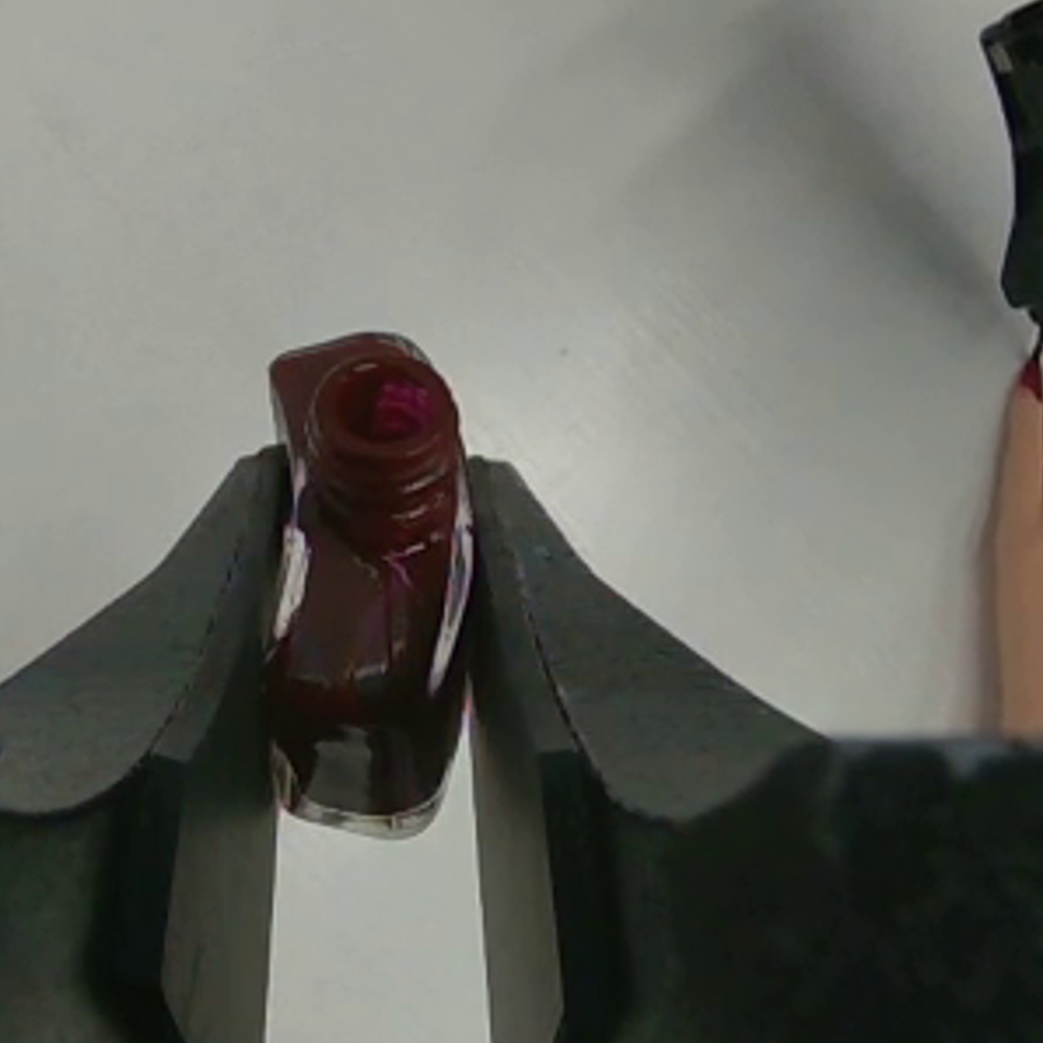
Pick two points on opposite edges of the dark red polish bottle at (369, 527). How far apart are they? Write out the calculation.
True span ≈ 4.5 cm
Edges: (366, 831), (372, 334)
Span in pixels = √((372 − 366)² + (831 − 334)²) = 497 px
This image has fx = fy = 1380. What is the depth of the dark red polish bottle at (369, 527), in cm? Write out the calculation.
Depth = focal length × true span ÷ span in pixels = 1380 × 4.5 ÷ 497 = 12.5 cm
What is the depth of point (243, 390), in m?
0.475
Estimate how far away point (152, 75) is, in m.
0.497
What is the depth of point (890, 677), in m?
0.489
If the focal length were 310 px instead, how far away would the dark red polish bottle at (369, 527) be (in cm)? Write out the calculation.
Depth = focal length × true span ÷ span in pixels = 310 × 4.5 ÷ 497 = 2.8 cm
